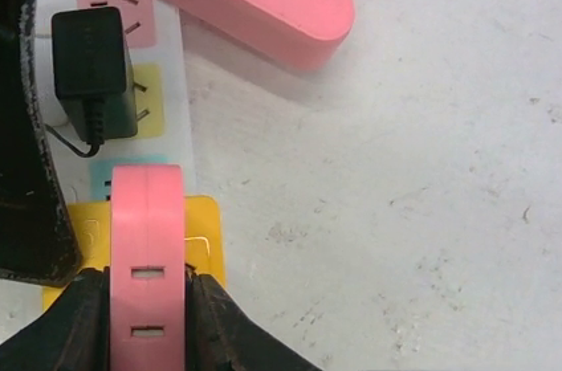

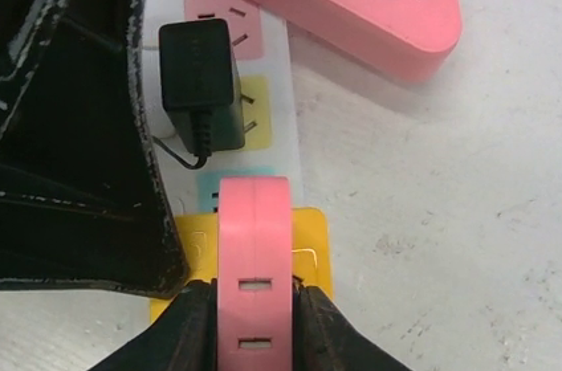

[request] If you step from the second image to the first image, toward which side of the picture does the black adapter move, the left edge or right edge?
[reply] left edge
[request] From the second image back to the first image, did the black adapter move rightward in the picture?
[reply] no
